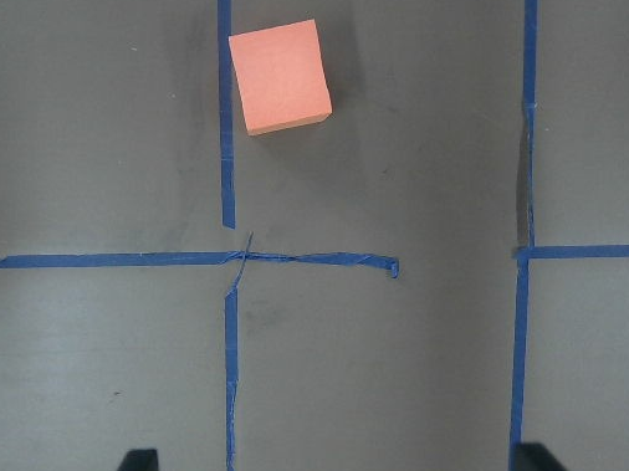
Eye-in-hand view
**Question:** Find the orange block. Give the pixel, then the depth in m.
**Answer:** (280, 76), 0.392 metres

**Question:** how far apart point (619, 119) and point (486, 225)
(Unit: m) Number only.
**Answer:** 0.134

**Question:** How far is point (16, 18) from me, looking through this camera, in m? Number only.
**Answer:** 0.423

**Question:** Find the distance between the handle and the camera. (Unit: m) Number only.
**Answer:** not in frame

